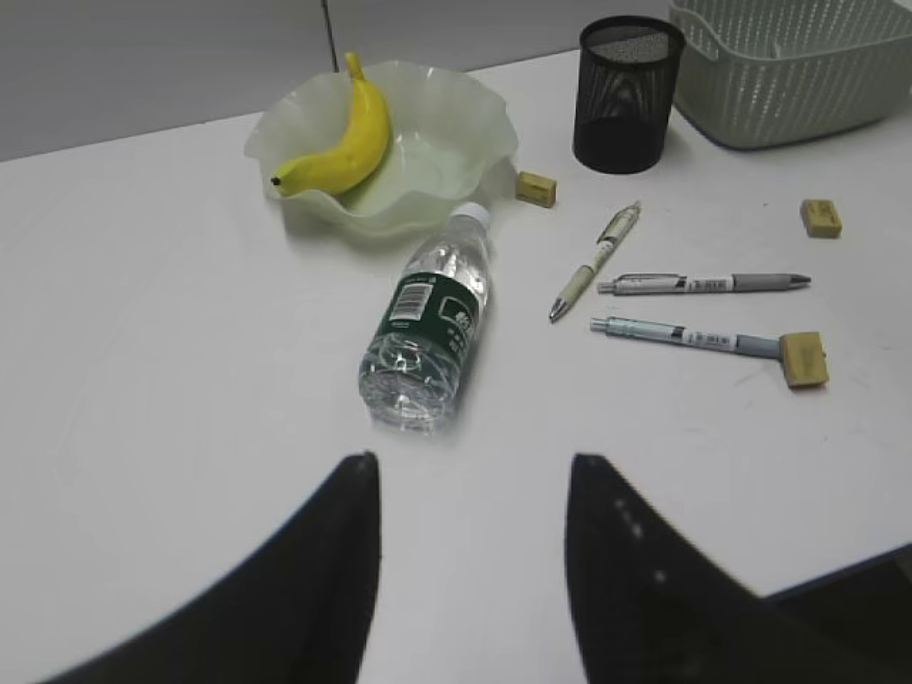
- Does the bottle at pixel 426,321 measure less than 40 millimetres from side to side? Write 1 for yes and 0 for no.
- 0
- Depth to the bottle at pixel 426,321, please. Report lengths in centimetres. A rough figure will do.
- 42 centimetres
